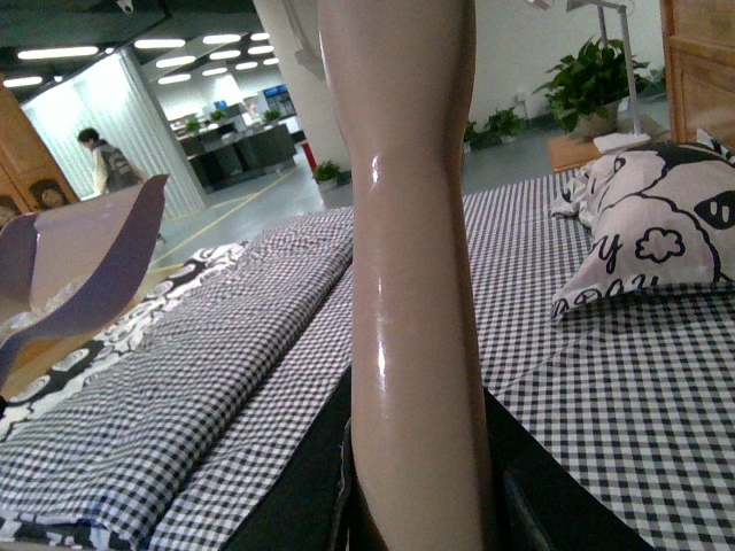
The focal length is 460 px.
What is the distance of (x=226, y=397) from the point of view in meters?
0.912

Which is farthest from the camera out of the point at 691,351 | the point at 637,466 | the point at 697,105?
the point at 697,105

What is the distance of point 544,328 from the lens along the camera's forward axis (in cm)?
83.2

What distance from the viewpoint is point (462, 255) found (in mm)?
86

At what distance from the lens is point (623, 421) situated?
60.4cm

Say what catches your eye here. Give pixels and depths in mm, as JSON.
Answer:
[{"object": "beige brush handle", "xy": [414, 231], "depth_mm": 85}]

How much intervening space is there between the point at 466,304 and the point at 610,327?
800mm

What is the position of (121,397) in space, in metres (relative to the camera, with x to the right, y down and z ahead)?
(-0.554, 0.263, 1.020)

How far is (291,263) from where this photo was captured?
1.449m

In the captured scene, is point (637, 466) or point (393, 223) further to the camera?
point (637, 466)

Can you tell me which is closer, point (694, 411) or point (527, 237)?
point (694, 411)

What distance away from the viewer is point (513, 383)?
0.739 metres

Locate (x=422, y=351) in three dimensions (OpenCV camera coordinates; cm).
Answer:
(0.9, 1.2, 7.5)

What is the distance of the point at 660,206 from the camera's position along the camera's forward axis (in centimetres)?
74.8

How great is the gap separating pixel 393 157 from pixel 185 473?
33.46 inches

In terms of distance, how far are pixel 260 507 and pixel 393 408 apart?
0.024 meters

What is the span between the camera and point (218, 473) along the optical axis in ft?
2.572

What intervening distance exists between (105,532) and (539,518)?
852mm
